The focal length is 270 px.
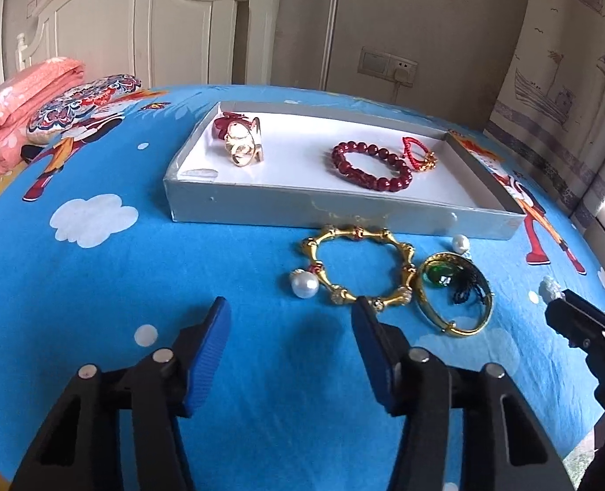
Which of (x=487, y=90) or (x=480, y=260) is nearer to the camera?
(x=480, y=260)

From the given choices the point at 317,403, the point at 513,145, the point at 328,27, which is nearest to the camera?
the point at 317,403

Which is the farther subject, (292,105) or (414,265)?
(292,105)

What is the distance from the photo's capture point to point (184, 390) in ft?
0.20

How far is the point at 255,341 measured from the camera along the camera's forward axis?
0.12 metres

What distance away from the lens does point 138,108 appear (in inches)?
12.41

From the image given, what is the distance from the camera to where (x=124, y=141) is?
24.5 centimetres

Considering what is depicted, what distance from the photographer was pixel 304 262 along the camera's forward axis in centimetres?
15.8

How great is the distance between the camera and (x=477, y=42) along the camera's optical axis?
1.711 feet

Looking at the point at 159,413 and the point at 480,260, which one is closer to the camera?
the point at 159,413

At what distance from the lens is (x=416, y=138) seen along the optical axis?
30.0 centimetres

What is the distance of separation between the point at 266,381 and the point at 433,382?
0.07 meters

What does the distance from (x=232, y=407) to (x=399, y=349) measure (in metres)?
0.07

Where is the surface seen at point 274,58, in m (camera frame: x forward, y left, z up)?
(0.687, 0.081, 0.572)

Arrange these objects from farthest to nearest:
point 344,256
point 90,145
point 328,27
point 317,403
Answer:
point 328,27, point 90,145, point 344,256, point 317,403

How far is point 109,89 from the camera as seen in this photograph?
470 millimetres

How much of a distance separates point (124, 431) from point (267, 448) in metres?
0.06

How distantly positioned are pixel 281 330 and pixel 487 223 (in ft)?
0.59

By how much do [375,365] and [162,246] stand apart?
135mm

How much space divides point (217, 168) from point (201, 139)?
1.32 inches

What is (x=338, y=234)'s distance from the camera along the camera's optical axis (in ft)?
0.56

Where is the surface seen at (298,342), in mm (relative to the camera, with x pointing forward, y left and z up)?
(123, 2, -46)

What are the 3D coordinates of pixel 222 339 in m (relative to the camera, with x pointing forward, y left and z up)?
(0.102, 0.032, -0.038)
